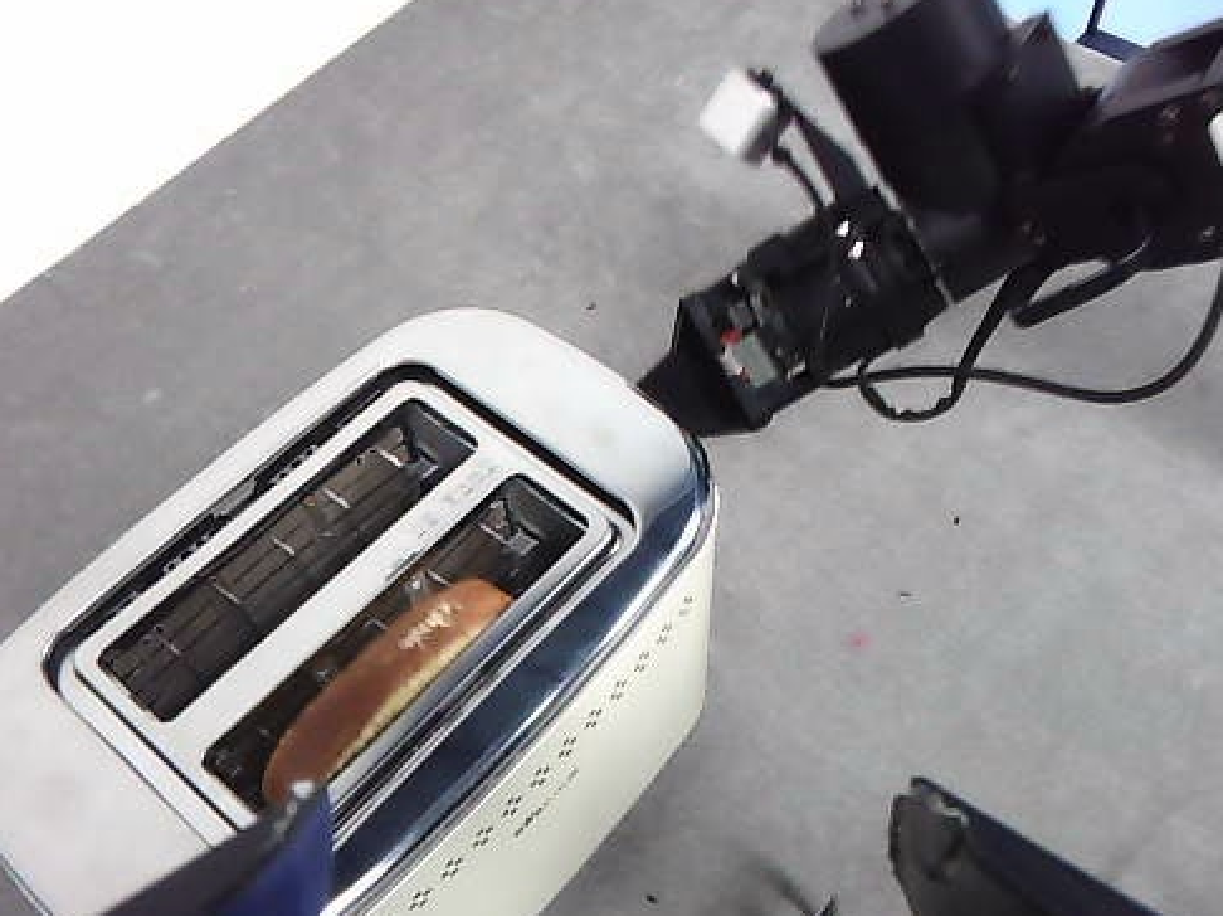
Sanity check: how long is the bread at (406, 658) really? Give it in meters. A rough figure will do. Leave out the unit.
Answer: 0.10
